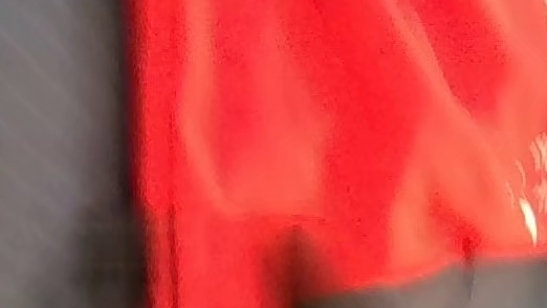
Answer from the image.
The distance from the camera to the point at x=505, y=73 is 8.2 inches.
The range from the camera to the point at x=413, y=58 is 7.1 inches.
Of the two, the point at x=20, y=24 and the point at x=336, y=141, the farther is the point at x=336, y=141.
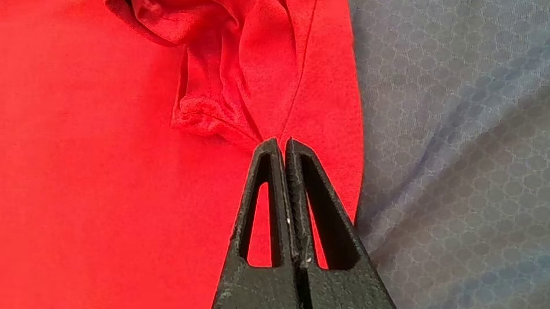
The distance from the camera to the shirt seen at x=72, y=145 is 10.6 inches.
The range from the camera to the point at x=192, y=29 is 8.6 inches.
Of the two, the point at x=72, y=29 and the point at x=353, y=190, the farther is the point at x=72, y=29.
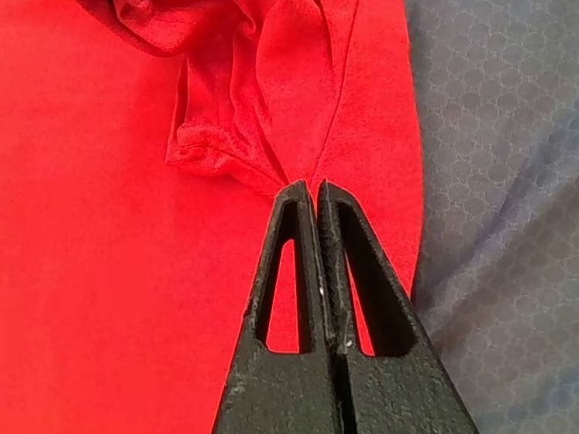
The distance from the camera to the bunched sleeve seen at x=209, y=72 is 9.1 inches.
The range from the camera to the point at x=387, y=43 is 7.7 inches.
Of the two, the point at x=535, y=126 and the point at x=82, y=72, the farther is the point at x=82, y=72.
